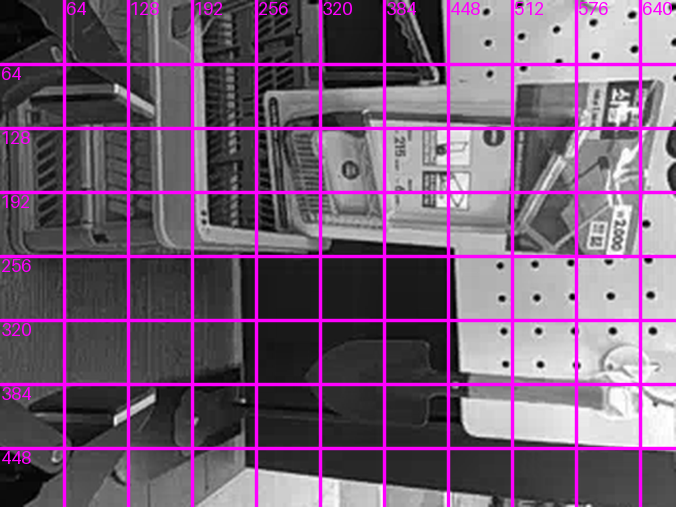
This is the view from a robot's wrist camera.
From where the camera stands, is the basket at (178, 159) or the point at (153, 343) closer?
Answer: the basket at (178, 159)
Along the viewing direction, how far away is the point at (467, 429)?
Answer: 0.414m
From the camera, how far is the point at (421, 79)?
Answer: 0.387m
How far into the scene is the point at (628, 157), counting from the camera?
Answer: 0.290m
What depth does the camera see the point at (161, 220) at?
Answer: 0.269m
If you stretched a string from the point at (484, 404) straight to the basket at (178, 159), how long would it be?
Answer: 0.325m
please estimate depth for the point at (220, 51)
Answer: 0.486m
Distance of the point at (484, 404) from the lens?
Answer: 0.407m
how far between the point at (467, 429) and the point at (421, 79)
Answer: 0.315m
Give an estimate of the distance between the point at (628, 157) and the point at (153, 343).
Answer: 0.423m
